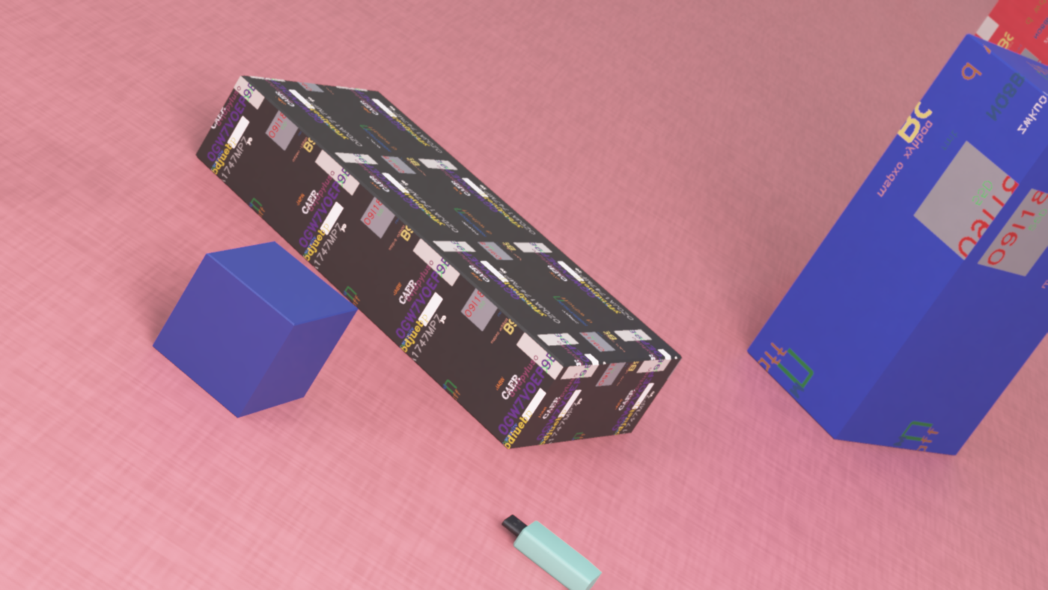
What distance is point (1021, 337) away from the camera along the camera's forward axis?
0.984 m

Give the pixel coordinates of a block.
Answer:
(254, 327)

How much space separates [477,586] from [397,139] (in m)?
0.239

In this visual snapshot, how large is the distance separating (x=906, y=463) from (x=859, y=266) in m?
0.093

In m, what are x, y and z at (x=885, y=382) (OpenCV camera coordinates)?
(0.154, 0.037, 0.940)

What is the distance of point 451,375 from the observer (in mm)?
762

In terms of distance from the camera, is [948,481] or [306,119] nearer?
[306,119]

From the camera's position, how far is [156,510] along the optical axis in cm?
59.3

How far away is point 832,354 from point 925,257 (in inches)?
2.35

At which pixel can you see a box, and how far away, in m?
(438, 262), 0.765 m

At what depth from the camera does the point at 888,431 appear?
38.13 inches

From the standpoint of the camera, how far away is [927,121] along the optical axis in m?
0.934

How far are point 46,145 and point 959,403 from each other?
1.439 feet

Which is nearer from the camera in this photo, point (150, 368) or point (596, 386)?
point (150, 368)

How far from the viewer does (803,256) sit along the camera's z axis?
3.845ft

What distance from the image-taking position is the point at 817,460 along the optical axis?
912mm

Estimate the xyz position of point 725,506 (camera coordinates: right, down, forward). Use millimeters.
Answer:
(74, 78, 816)

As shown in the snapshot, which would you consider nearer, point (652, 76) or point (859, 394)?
point (859, 394)

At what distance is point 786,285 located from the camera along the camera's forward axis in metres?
1.107
